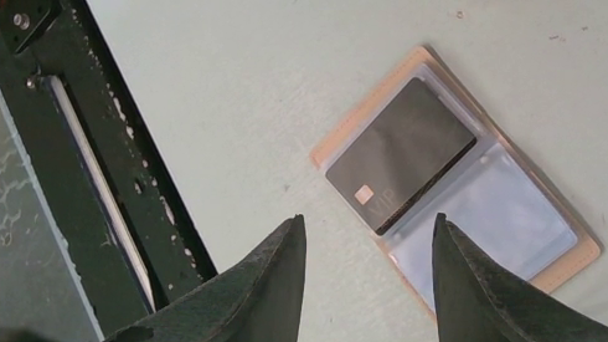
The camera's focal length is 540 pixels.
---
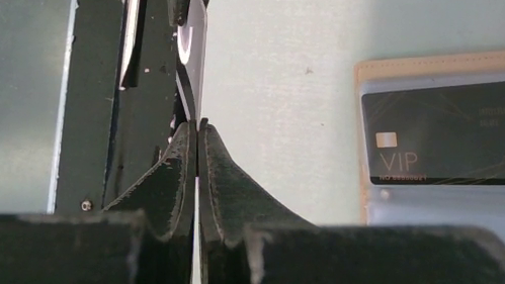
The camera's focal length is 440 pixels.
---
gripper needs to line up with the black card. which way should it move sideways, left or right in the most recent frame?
Right.
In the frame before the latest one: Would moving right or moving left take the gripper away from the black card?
Left.
